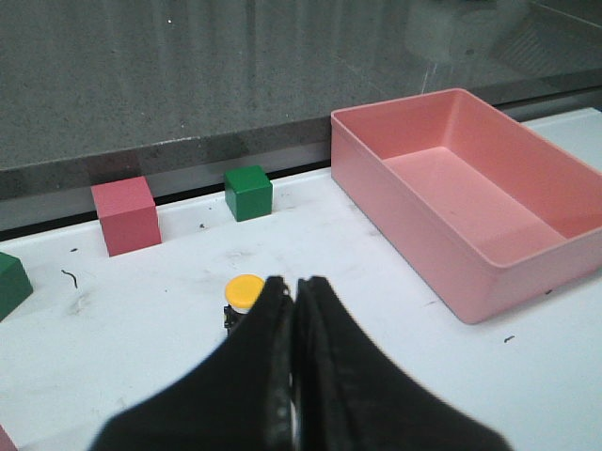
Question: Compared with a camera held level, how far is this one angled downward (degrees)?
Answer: 41 degrees.

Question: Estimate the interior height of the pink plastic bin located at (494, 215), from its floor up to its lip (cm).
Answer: 9.7 centimetres.

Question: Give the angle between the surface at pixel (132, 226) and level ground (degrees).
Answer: 90 degrees.

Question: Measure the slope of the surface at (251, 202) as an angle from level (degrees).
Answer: 89 degrees.

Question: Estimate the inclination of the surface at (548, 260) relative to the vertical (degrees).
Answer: 4 degrees.

